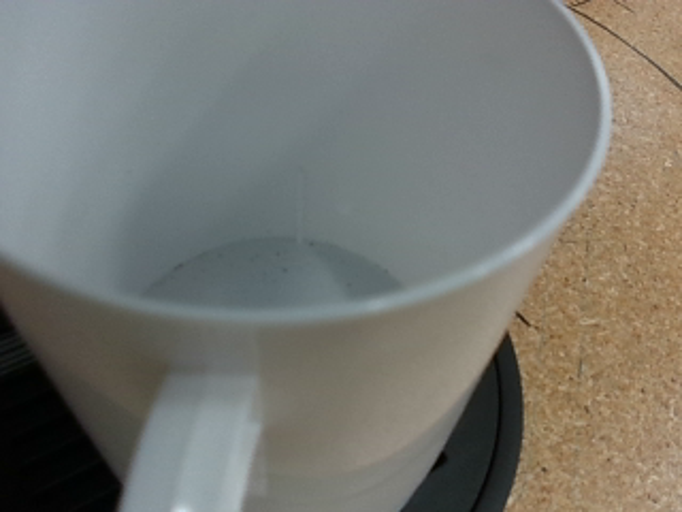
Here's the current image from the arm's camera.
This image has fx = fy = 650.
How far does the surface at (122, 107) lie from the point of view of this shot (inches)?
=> 4.2
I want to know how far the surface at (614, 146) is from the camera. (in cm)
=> 24.2
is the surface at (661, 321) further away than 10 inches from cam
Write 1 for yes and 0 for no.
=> 0
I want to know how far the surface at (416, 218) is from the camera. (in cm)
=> 12.2
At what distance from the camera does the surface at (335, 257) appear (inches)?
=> 5.5
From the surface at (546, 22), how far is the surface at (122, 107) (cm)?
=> 6.7
